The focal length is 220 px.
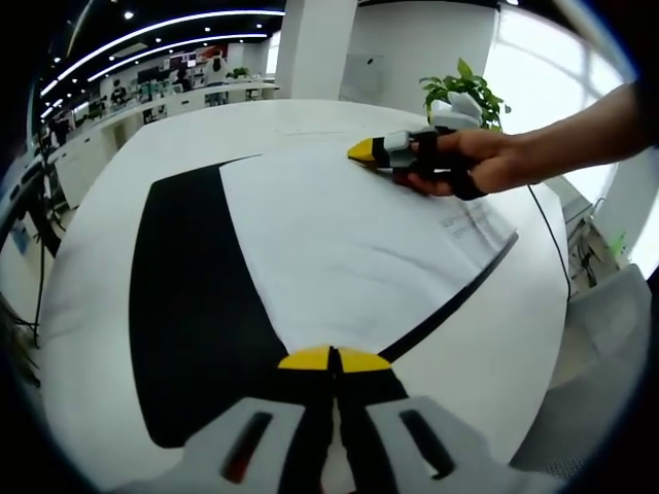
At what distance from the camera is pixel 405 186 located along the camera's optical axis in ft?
0.901

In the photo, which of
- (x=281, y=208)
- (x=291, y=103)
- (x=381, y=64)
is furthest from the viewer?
(x=381, y=64)

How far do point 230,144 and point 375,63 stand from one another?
10.798 ft

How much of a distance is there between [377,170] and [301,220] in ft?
0.535

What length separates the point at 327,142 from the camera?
1.276 feet

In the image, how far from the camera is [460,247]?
0.201 meters

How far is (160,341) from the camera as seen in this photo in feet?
0.333

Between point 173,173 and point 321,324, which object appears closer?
point 321,324

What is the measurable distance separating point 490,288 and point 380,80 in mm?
3366

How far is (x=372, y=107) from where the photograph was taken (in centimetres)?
96.8

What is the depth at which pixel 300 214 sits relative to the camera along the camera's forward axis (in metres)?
0.207

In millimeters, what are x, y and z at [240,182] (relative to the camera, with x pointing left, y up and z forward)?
(112, 79, 241)

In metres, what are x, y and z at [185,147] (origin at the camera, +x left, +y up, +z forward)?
(0.292, 0.198, 0.327)

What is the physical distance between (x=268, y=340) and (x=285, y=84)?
301.5 cm

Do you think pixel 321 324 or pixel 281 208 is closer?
pixel 321 324

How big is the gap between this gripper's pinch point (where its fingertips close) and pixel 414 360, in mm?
55

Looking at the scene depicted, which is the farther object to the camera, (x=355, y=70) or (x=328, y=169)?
(x=355, y=70)

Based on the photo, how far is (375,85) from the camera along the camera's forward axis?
2.516m

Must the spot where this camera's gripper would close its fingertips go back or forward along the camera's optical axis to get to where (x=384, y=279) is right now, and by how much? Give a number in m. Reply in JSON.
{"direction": "forward", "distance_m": 0.047}

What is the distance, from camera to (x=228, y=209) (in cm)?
20.4

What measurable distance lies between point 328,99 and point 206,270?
10.239 feet

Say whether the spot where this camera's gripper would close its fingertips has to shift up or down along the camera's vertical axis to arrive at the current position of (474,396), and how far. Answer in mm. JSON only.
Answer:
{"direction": "down", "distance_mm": 49}

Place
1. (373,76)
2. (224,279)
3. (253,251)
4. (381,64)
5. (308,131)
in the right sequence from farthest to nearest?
(373,76), (381,64), (308,131), (253,251), (224,279)

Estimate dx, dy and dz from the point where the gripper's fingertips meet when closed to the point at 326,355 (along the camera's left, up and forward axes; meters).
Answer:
(0.006, 0.005, -0.018)

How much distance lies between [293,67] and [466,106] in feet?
8.891

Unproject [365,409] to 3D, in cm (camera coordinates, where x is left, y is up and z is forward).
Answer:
(-1.2, -5.8, 6.1)

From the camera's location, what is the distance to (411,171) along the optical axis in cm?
25.0
